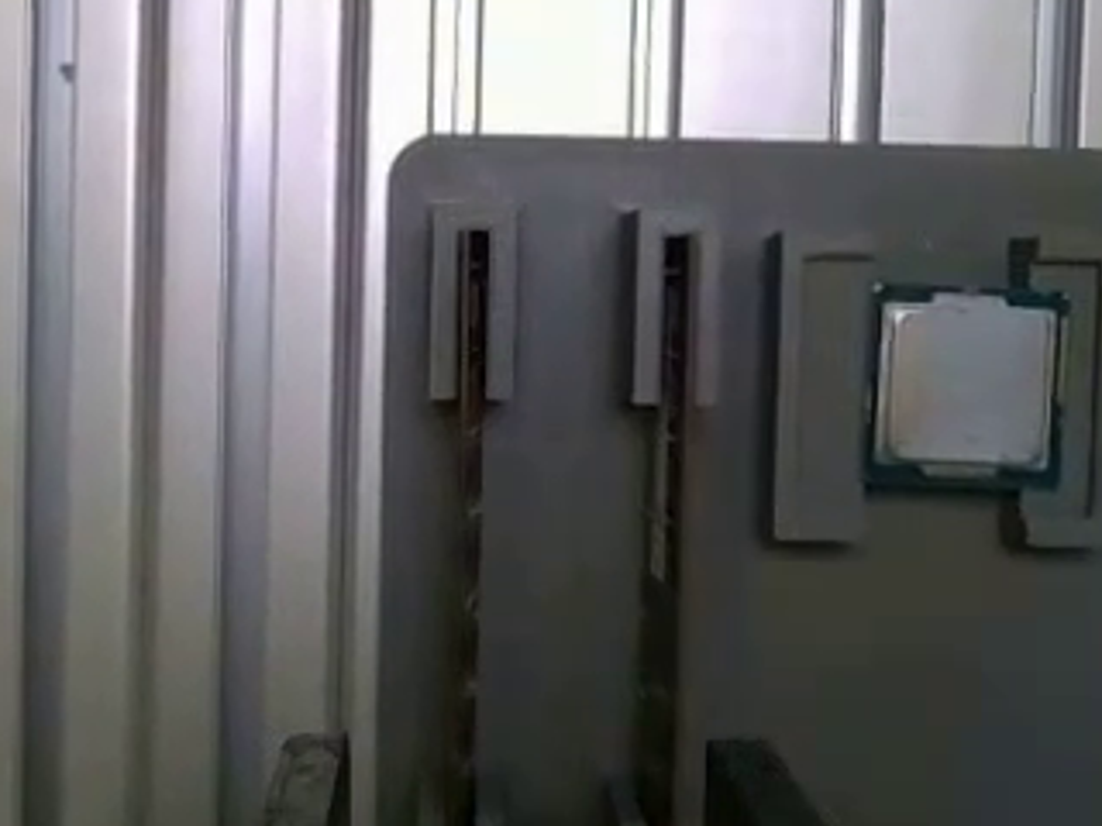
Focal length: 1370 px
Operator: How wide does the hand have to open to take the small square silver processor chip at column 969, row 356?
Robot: 33 mm.
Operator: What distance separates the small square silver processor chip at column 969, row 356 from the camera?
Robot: 247 mm.
